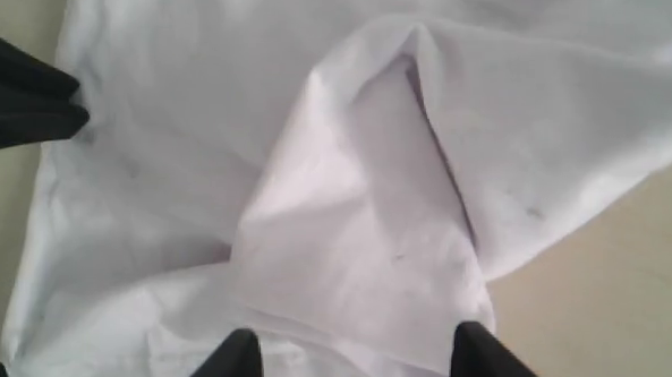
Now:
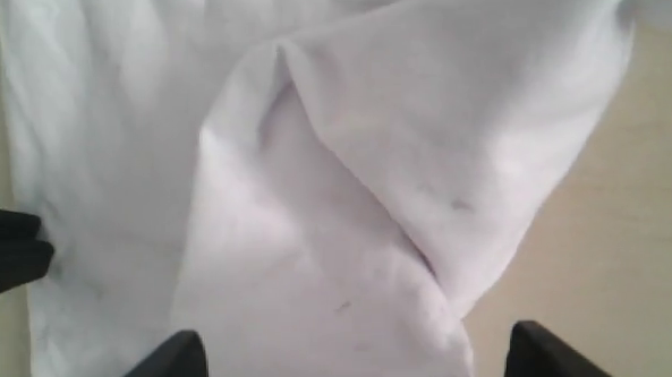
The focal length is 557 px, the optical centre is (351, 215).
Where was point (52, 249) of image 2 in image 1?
[88, 117]
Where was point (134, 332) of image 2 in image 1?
[153, 217]
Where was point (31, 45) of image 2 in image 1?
out of view
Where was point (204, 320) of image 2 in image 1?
[268, 238]
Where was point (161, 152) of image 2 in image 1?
[236, 66]
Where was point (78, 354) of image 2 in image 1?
[85, 220]
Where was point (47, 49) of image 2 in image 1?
out of view
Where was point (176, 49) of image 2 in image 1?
out of view
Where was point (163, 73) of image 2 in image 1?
out of view
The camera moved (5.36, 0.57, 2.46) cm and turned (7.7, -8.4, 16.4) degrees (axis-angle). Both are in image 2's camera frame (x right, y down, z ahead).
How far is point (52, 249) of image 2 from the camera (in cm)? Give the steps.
Match in image 1: (88, 117)
Lens distortion: small
With the camera's turn undone = (88, 117) rotated by (-7.7, 8.4, -16.4) degrees = (177, 257)
Parallax in x = 177 - 52 = 125 px
Pixels from centre = 177 - 351 = -174 px
Depth = (focal length × move right - pixels from centre × move ahead) / parallax = (557 × 5.36 - (-174) × 2.46) / 125 = (2985.52 - (-428.04)) / 125 = 3413.56 / 125 = 27.3 cm
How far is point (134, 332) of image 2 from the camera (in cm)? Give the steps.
Match in image 1: (153, 217)
Lens distortion: small
With the camera's turn undone = (153, 217) rotated by (-7.7, 8.4, -16.4) degrees = (257, 333)
Parallax in x = 257 - 134 = 123 px
Pixels from centre = 257 - 351 = -94 px
Depth = (focal length × move right - pixels from centre × move ahead) / parallax = (557 × 5.36 - (-94) × 2.46) / 123 = (2985.52 - (-231.24)) / 123 = 3216.76 / 123 = 26.2 cm
